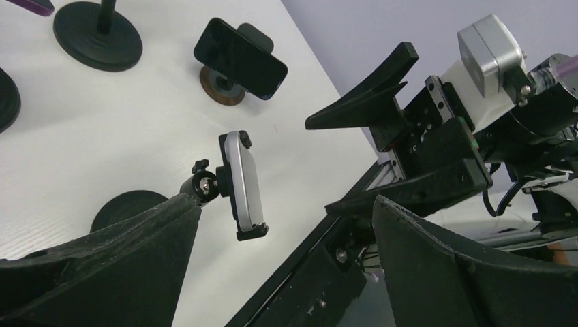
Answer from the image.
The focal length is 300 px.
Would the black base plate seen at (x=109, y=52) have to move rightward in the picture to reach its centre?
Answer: Yes
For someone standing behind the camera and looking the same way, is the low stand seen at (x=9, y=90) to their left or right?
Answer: Left
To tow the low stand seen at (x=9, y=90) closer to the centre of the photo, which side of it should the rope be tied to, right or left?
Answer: Right
